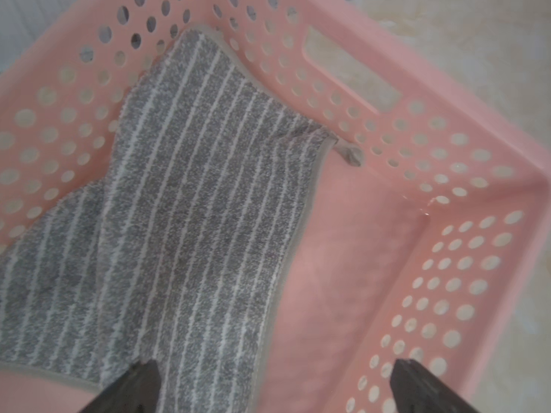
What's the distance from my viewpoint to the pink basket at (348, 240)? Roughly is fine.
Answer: It's roughly 19 cm from the lens.
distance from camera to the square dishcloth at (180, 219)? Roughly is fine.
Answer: It's about 17 cm away.
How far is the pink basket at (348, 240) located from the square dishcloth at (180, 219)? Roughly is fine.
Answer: That's roughly 12 cm.
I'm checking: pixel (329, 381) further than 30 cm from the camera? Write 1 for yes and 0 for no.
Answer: 0
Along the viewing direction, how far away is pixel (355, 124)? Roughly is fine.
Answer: It's about 17 cm away.
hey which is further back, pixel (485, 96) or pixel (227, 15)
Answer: Pixel (485, 96) is the farther one.
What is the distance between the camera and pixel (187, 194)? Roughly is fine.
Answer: Close to 17 cm.
